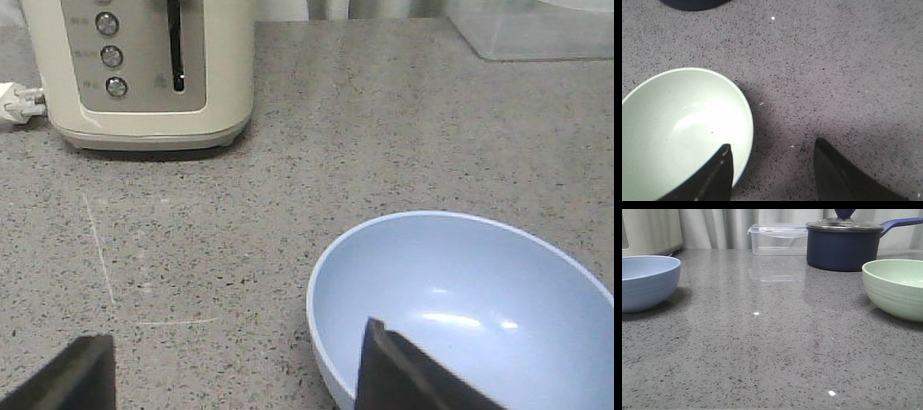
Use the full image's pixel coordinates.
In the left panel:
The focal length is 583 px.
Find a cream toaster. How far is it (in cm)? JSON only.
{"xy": [150, 56], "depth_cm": 36.3}
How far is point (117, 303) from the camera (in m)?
0.32
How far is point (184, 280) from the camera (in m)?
0.34
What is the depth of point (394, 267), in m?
0.30
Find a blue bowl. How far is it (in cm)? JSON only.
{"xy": [471, 309], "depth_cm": 30.2}
